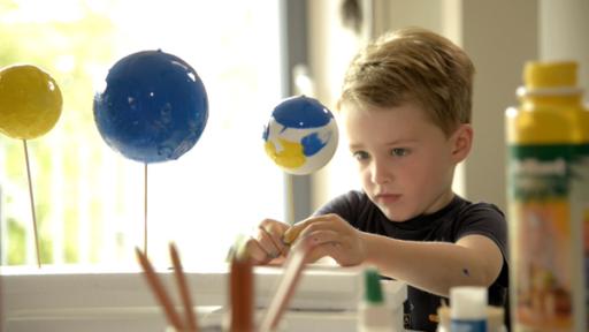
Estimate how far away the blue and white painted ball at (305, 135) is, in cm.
168.8
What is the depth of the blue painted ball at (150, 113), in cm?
158.6
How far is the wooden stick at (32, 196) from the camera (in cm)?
164.7
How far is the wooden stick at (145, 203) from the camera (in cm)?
162.5
